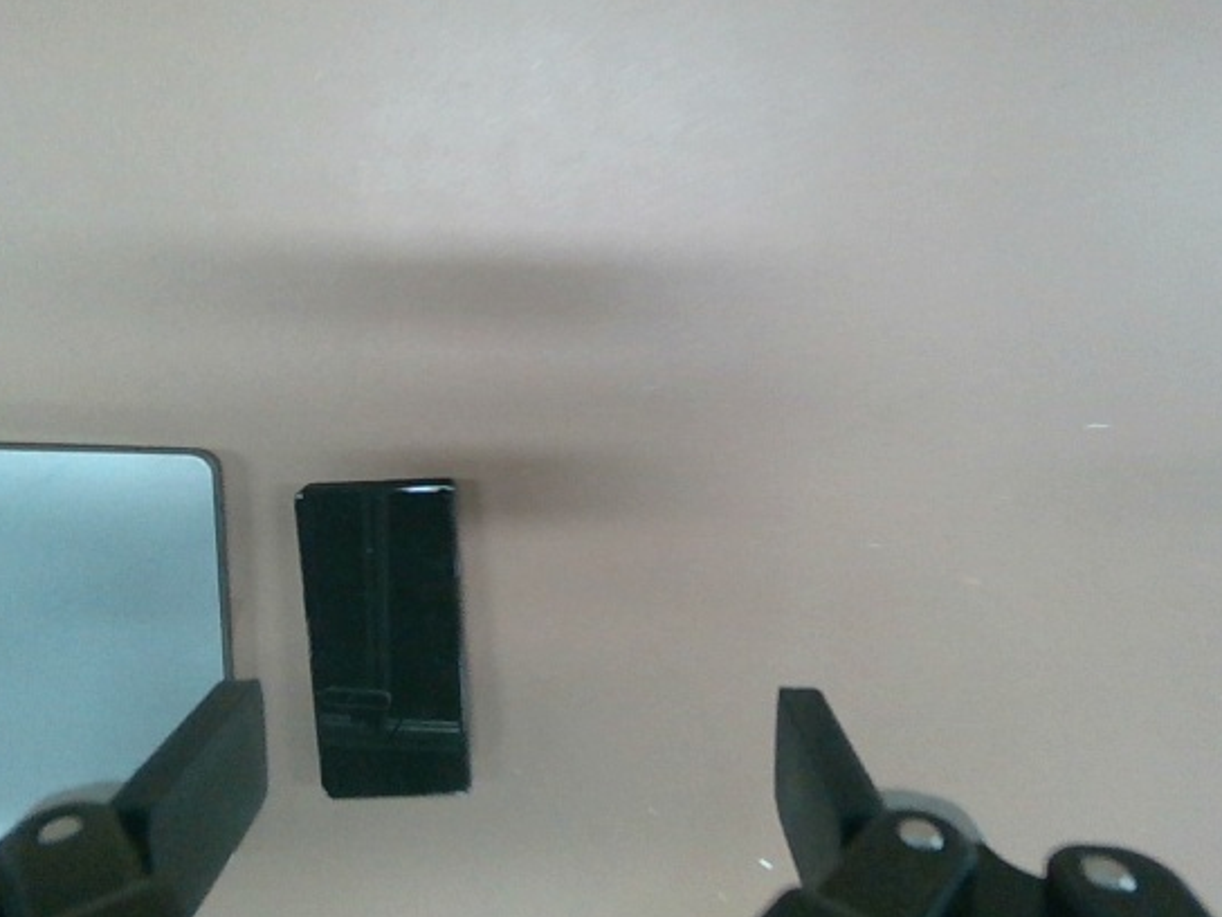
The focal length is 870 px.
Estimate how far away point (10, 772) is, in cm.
41.5
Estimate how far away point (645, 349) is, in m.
0.40
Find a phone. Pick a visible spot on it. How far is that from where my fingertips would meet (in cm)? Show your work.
Where the fingertips would meet: pixel (530, 706), depth ≈ 16.4 cm
Phone: pixel (387, 637), depth ≈ 40.9 cm
Forward = object depth − fingertip depth = 40.9 − 16.4 = 24.5 cm
Right of the fingertips ≈ -8.3 cm
Down from the fingertips ≈ 5.7 cm
Total distance = √(forward² + right² + down²) = √(24.5² + (-8.3)² + 5.7²) = 26.5 cm
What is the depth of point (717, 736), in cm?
44.0
